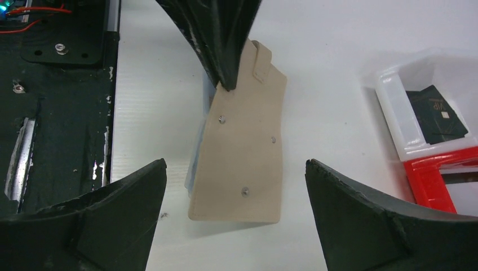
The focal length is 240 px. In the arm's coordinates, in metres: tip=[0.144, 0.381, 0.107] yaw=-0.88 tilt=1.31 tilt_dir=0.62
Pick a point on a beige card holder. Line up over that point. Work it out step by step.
Beige card holder: at (236, 195)
Going straight down, the gripper lands at: (219, 182)
Offset right in the picture ≈ 0.017 m
Offset up in the picture ≈ -0.008 m
Picture right, in the arm's axes = (cos(yaw), sin(yaw)) = (cos(-0.88), sin(-0.88)) = (0.637, -0.771)
Picture up, in the arm's axes = (-sin(yaw), cos(yaw)) = (0.771, 0.637)
Move = offset right * picture right + offset up * picture up = 0.017 * (0.637, -0.771) + (-0.008) * (0.771, 0.637) = (0.005, -0.018) m
Target = tip + move = (0.144, 0.381) + (0.005, -0.018) = (0.149, 0.363) m
Distance to move = sqrt(0.005^2 + (-0.018)^2) = 0.019 m
Already lined up (within 0.02 m)? 0.019 < 0.02, so yes
